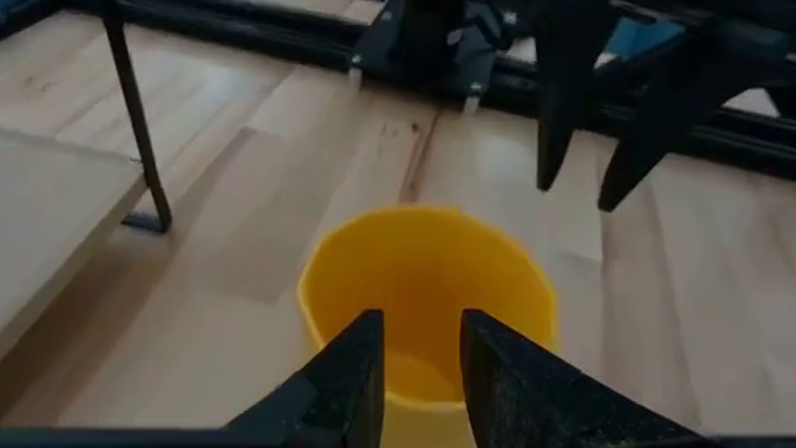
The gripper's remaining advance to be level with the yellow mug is 103 mm.
